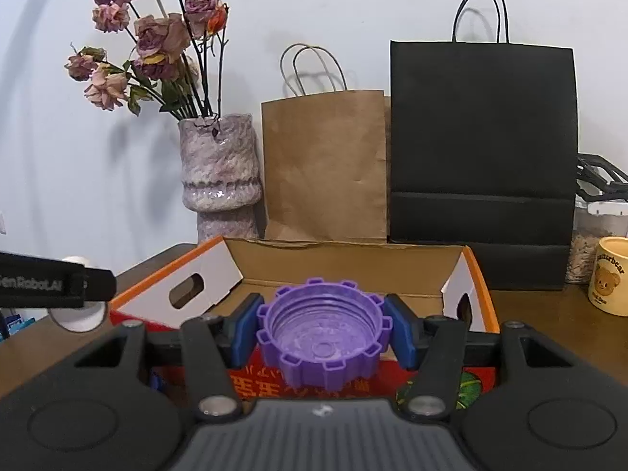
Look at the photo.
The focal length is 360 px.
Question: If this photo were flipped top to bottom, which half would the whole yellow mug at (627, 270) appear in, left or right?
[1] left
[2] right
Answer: 2

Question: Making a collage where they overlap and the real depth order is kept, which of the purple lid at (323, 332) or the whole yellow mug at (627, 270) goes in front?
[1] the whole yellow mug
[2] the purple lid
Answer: 2

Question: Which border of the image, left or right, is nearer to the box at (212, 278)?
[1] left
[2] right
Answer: 1

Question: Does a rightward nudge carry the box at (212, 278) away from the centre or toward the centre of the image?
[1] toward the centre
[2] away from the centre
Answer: 1

